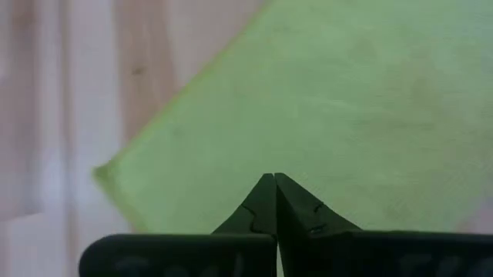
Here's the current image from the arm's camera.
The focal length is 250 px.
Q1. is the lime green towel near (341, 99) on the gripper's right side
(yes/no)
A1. yes

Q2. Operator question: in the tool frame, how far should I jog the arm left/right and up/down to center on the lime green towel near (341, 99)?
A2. right: 4.1 cm, then up: 2.8 cm

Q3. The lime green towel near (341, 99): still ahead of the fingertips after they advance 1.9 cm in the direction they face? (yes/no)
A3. yes

